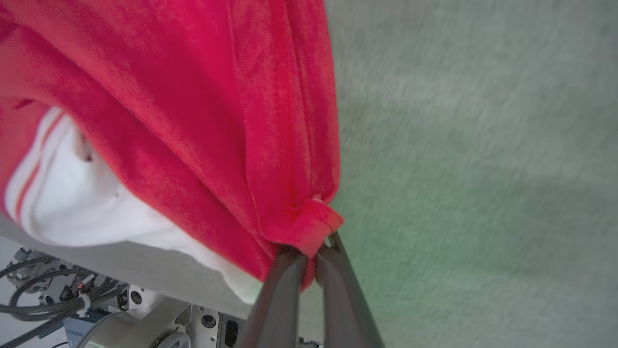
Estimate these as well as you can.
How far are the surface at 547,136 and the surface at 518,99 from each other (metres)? Approximately 0.019m.
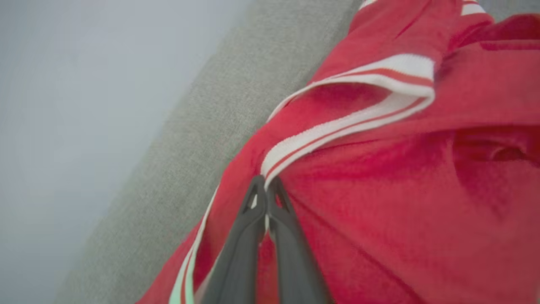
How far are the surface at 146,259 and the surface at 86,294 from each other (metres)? Approximately 0.075m.
